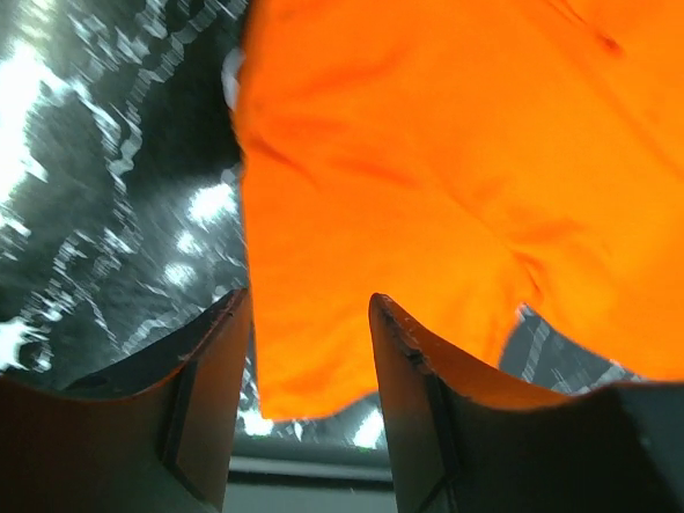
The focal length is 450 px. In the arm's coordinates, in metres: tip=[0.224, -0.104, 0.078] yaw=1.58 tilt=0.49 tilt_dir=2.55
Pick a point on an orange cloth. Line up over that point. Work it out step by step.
Orange cloth: at (461, 127)
Going straight down, the gripper lands at: (269, 219)
Gap right in the image: about 0.093 m
Gap up in the image: about 0.037 m
Image right, in the arm's axes = (cos(yaw), sin(yaw)) = (cos(1.58), sin(1.58)) = (-0.009, 1.000)
Image up, in the arm's axes = (-sin(yaw), cos(yaw)) = (-1.000, -0.009)
Move = gap right * image right + gap up * image up = 0.093 * (-0.009, 1.000) + 0.037 * (-1.000, -0.009) = (-0.038, 0.093) m
Goal = tip + move = (0.224, -0.104) + (-0.038, 0.093) = (0.186, -0.011) m
Distance to move = sqrt((-0.038)^2 + 0.093^2) = 0.100 m
Lined up before the move (within 0.02 m)? 0.100 >= 0.02, so no
